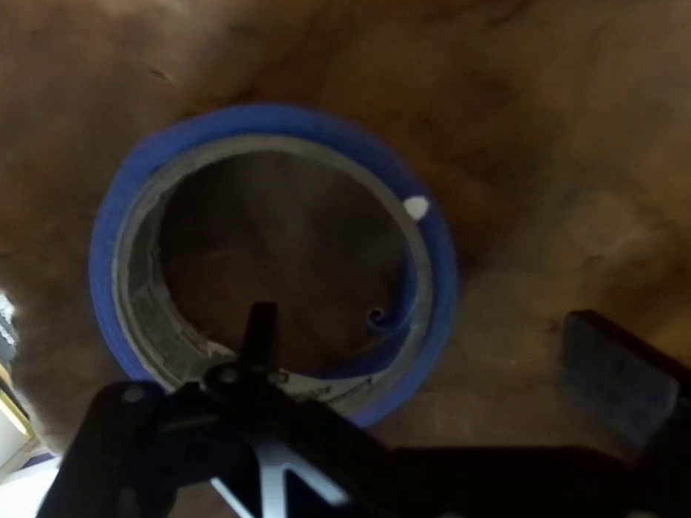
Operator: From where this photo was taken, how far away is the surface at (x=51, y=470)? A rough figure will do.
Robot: Approx. 57 inches
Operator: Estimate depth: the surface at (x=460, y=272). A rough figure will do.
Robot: Approx. 7 inches
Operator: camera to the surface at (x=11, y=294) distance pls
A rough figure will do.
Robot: Approx. 6 inches
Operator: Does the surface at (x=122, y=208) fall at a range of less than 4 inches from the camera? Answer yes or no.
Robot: No
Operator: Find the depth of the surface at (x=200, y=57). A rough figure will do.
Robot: Approx. 6 inches
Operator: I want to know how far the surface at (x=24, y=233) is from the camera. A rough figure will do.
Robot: Approx. 6 inches
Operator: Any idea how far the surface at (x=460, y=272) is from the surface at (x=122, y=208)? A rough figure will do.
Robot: Approx. 4 inches
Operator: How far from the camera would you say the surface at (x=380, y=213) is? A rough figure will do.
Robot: Approx. 6 inches
